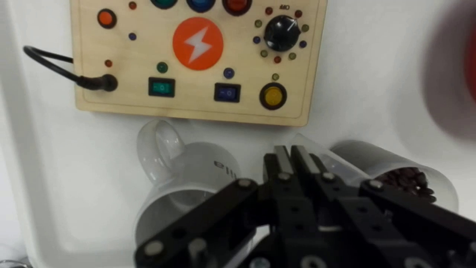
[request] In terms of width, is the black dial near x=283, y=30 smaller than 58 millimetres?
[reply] yes
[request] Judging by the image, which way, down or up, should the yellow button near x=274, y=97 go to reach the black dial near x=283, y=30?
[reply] up
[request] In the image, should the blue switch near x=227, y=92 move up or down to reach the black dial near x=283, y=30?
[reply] up
